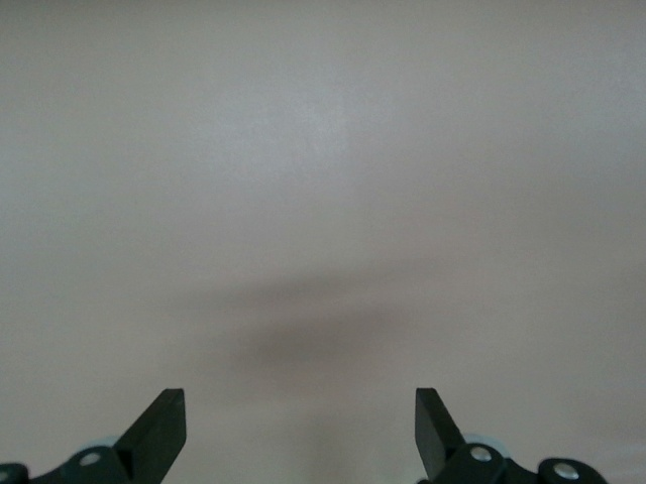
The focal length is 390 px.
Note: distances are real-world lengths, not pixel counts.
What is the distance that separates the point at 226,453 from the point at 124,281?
0.32m

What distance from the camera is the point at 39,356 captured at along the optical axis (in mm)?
588

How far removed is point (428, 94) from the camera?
55.8 centimetres

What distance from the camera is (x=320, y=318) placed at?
603mm

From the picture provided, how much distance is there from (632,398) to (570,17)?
24.08 inches

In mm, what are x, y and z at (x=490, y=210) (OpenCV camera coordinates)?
(248, -55, 589)

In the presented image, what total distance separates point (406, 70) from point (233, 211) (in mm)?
318

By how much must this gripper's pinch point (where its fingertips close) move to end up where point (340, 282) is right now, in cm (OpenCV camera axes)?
(3.2, -0.7, 43.1)

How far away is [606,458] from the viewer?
0.67 metres

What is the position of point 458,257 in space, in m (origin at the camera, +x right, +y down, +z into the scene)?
(0.203, 0.017, 0.598)

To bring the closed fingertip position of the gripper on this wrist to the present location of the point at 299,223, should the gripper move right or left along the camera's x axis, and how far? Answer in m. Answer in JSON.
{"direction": "left", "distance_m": 0.029}

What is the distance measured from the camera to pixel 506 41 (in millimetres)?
552

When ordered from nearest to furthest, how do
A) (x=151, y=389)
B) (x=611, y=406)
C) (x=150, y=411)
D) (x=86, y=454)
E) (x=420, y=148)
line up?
(x=86, y=454)
(x=150, y=411)
(x=420, y=148)
(x=151, y=389)
(x=611, y=406)

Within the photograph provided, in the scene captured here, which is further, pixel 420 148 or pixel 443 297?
pixel 443 297

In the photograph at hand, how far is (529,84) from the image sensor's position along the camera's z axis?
56.3 cm

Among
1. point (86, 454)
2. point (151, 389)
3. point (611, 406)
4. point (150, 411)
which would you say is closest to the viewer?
point (86, 454)

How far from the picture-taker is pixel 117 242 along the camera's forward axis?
569 mm

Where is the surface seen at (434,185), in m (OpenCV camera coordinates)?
(0.160, -0.091, 0.579)

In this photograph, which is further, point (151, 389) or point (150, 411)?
point (151, 389)

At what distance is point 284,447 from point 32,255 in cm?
48.1

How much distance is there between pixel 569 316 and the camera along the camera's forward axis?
622mm

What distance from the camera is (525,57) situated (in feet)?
1.83

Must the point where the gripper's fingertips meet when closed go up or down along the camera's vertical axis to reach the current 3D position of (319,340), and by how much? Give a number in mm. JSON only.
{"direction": "down", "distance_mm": 84}

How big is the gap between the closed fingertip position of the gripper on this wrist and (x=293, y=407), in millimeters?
500

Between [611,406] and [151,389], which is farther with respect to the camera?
[611,406]

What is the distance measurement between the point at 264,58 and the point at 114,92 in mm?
213

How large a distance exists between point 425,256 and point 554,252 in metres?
0.20
